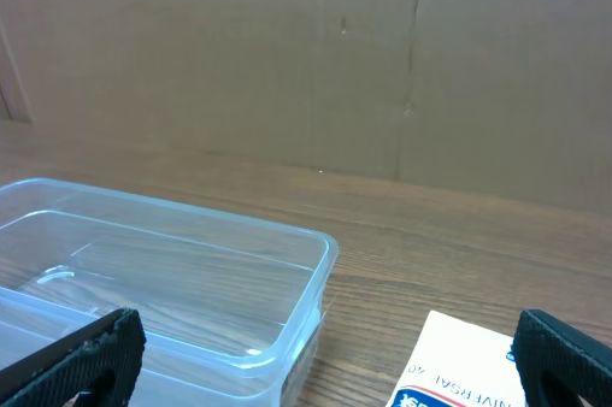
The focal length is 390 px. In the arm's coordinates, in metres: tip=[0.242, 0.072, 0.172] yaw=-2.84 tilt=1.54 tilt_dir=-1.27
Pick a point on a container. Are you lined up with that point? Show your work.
Container: at (65, 251)
Spot straight below the gripper: below the image
Error right in the image ≈ -0.266 m
Error up in the image ≈ 0.263 m
Image right, in the arm's axes = (cos(yaw), sin(yaw)) = (cos(-2.84), sin(-2.84)) = (-0.955, -0.297)
Image up, in the arm's axes = (-sin(yaw), cos(yaw)) = (0.297, -0.955)
Move = error right · image right + error up · image up = -0.266 · (-0.955, -0.297) + 0.263 · (0.297, -0.955) = (0.332, -0.172) m
Target = tip + move = (0.242, 0.072) + (0.332, -0.172) = (0.574, -0.100) m
Distance to move = √(0.332² + (-0.172)²) = 0.374 m
Lined up (within 0.02 m)? 0.374 ≥ 0.02, so no
